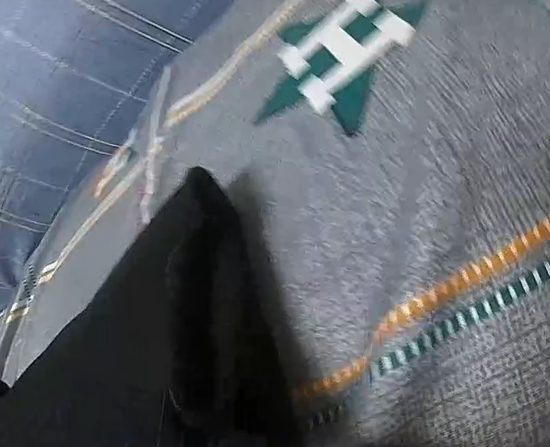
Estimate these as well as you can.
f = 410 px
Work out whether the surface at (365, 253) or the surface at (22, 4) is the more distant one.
The surface at (22, 4) is further.

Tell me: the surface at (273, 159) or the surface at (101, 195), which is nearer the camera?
The surface at (273, 159) is closer to the camera.

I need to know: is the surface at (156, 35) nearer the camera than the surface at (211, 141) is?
No.

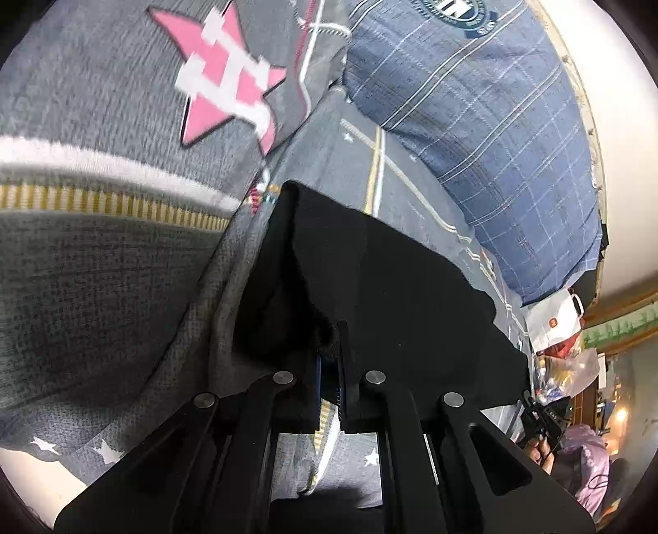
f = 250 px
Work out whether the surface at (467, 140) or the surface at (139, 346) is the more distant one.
The surface at (467, 140) is further.

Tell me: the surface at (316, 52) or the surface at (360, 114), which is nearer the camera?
The surface at (316, 52) is closer to the camera.

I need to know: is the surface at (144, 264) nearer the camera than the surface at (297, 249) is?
Yes.

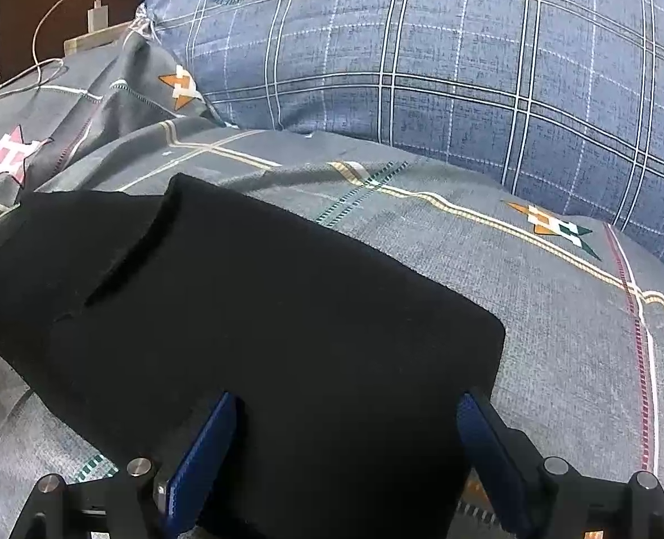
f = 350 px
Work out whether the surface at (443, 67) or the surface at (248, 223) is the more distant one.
The surface at (443, 67) is further.

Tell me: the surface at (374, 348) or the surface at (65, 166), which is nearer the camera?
The surface at (374, 348) is closer to the camera.

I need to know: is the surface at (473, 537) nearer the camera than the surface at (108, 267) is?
Yes.

